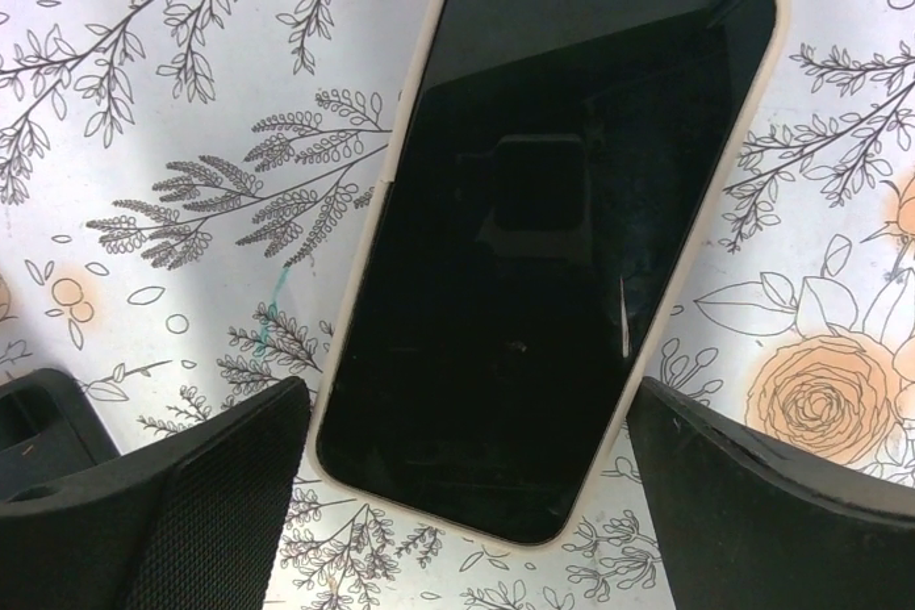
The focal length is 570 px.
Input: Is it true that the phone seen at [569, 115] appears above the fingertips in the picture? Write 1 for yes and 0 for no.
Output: 1.
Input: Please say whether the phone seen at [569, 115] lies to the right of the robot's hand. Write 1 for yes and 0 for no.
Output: 1
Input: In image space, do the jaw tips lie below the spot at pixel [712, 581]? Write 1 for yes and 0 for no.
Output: 0.
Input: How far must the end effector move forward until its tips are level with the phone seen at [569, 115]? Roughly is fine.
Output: About 0.03 meters, forward only.
